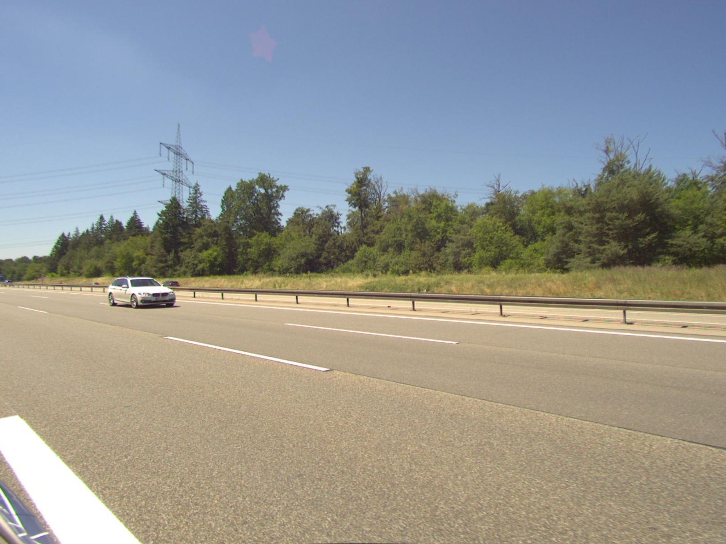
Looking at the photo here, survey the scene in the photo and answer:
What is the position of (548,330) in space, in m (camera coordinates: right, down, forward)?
(4.92, 1.50, 12.00)

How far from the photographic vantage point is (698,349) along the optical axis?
855 cm

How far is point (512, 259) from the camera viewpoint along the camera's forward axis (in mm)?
60113

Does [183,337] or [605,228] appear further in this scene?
[605,228]

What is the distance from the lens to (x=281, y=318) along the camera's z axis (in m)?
16.6

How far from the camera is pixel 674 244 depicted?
148ft

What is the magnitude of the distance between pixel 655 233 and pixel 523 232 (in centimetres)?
2689

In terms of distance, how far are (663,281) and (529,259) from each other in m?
30.7

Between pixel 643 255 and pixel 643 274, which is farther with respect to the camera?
pixel 643 255

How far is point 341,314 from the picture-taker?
17.8m

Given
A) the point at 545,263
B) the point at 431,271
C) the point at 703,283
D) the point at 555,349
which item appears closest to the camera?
the point at 555,349

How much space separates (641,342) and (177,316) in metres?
15.7

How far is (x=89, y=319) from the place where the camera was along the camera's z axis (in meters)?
16.9

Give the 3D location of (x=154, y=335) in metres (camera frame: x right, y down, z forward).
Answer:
(-5.47, 1.62, 11.87)

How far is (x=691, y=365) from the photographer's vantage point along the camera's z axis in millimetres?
7245

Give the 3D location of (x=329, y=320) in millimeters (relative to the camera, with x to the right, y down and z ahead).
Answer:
(-1124, 1597, 15263)

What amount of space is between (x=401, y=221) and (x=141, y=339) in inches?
2773

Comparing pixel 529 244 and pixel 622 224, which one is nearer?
pixel 622 224

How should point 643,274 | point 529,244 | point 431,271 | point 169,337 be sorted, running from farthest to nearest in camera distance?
point 529,244
point 431,271
point 643,274
point 169,337

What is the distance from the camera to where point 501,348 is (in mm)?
9085

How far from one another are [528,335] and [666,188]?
54.3 metres

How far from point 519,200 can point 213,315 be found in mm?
67165

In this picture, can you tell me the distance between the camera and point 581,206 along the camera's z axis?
58585 mm
